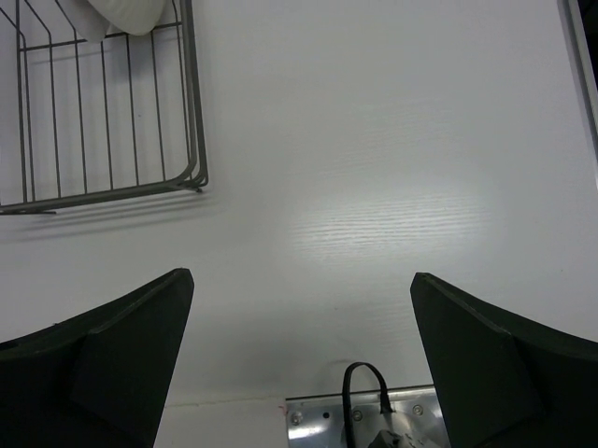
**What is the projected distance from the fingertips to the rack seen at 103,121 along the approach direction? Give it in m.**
0.296m.

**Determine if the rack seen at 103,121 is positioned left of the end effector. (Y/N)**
Y.

